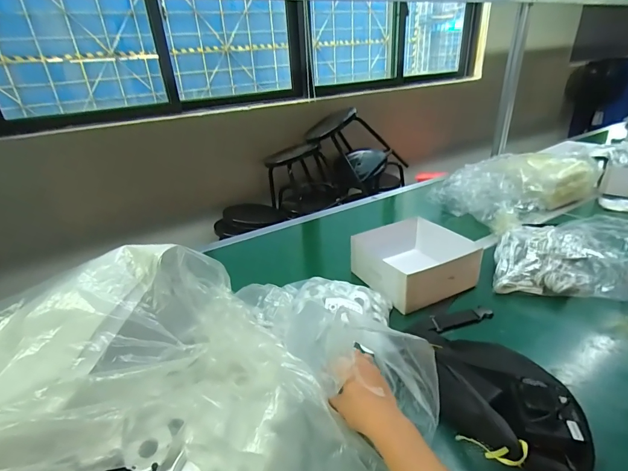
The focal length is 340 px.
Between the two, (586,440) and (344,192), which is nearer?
(586,440)

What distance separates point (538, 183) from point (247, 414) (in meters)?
1.05

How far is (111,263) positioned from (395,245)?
627 millimetres

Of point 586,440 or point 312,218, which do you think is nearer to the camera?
point 586,440

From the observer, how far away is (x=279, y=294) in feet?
1.98

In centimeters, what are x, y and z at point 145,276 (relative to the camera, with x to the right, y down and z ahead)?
(-26.6, 6.5, 53.5)

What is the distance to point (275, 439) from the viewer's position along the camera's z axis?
439 mm

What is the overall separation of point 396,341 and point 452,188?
0.77 m

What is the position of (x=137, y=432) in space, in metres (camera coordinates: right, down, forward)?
(-0.231, 0.257, 0.440)

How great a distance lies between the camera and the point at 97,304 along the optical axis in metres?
0.49

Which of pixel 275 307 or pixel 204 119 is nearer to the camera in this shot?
pixel 275 307

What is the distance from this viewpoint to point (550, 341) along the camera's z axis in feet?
2.03

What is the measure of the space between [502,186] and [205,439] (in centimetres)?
102.7

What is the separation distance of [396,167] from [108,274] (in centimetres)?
191.4

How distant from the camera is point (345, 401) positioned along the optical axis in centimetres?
45.5

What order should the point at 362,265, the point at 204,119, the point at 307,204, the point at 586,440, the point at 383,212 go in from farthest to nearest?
1. the point at 307,204
2. the point at 204,119
3. the point at 383,212
4. the point at 362,265
5. the point at 586,440

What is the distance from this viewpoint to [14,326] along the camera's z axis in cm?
46.7

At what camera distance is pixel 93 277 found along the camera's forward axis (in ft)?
1.65

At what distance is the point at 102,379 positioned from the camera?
42.6cm

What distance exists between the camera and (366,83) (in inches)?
98.40

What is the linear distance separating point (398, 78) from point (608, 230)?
2.11m

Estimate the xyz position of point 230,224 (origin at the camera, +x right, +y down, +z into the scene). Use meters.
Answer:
(-0.460, -0.061, 1.875)

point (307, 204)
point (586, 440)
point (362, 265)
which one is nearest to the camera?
point (586, 440)
